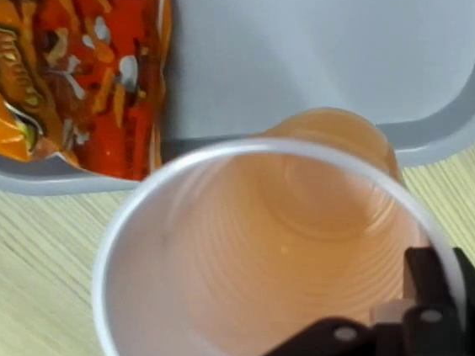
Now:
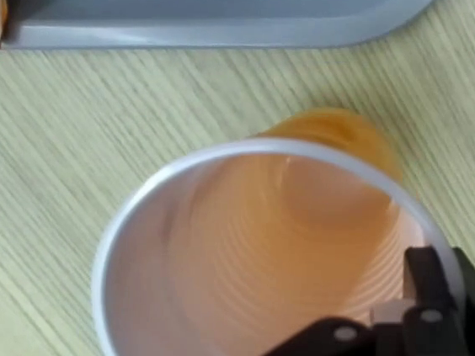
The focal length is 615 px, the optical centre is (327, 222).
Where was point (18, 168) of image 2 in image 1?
hidden
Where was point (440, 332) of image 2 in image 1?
on the gripper
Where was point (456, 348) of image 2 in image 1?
on the gripper
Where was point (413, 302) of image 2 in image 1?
on the gripper
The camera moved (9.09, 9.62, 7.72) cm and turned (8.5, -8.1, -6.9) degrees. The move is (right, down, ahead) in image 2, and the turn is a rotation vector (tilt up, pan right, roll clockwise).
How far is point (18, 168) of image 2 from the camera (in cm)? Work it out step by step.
Match in image 1: hidden, so can't triangulate
Depth by eye ≈ 30.0 cm
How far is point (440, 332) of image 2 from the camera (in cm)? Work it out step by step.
Match in image 1: it moves with the camera, so can't triangulate
Depth by eye ≈ 11.7 cm
